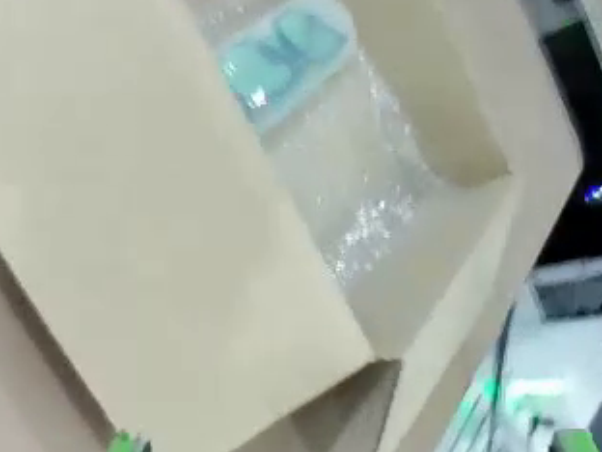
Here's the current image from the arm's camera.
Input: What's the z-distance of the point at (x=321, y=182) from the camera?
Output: Approximately 0.496 m.
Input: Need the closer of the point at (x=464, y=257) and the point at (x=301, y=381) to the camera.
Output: The point at (x=301, y=381).
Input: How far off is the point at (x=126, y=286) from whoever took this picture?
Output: Approximately 0.313 m.
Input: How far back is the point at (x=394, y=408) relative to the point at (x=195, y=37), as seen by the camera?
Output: Approximately 0.075 m.
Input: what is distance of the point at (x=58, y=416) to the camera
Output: Approximately 0.326 m.
